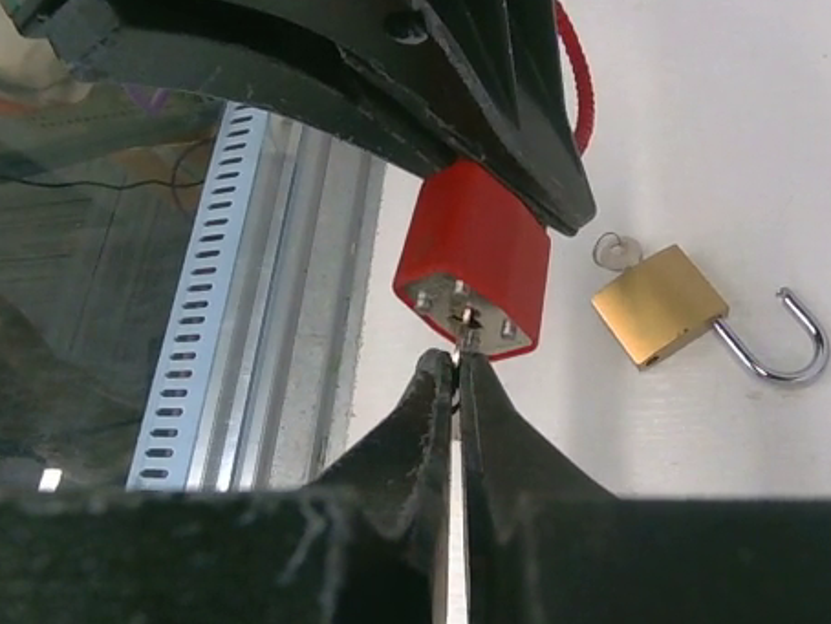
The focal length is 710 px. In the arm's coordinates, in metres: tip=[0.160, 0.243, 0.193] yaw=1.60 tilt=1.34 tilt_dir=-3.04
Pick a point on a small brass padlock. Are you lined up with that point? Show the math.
Small brass padlock: pixel (659, 306)
Where the gripper would land, going straight down: (583, 501)
Offset right in the picture ≈ 0.041 m
Offset up in the picture ≈ 0.080 m
Picture right, in the arm's axes = (cos(yaw), sin(yaw)) = (cos(1.60), sin(1.60)) = (-0.029, 1.000)
Picture up, in the arm's axes = (-sin(yaw), cos(yaw)) = (-1.000, -0.029)
Move = offset right × picture right + offset up × picture up = 0.041 × (-0.029, 1.000) + 0.080 × (-1.000, -0.029) = (-0.081, 0.039) m
Target = tip + move = (0.160, 0.243) + (-0.081, 0.039) = (0.079, 0.282) m
Distance to move = √((-0.081)² + 0.039²) = 0.090 m
Lined up (within 0.02 m)? 0.090 ≥ 0.02, so no
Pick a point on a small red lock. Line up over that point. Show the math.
Small red lock: pixel (476, 247)
Where the gripper would land, going straight down: (583, 501)
Offset right in the picture ≈ 0.007 m (as if seen from straight overhead; perspective puts the point's pixel left of the landing spot)
Offset up in the picture ≈ 0.022 m
Picture right, in the arm's axes = (cos(yaw), sin(yaw)) = (cos(1.60), sin(1.60)) = (-0.029, 1.000)
Picture up, in the arm's axes = (-sin(yaw), cos(yaw)) = (-1.000, -0.029)
Move = offset right × picture right + offset up × picture up = 0.007 × (-0.029, 1.000) + 0.022 × (-1.000, -0.029) = (-0.022, 0.006) m
Target = tip + move = (0.160, 0.243) + (-0.022, 0.006) = (0.138, 0.249) m
Distance to move = √((-0.022)² + 0.006²) = 0.023 m
Lined up before moving (within 0.02 m)? 0.023 ≥ 0.02, so no
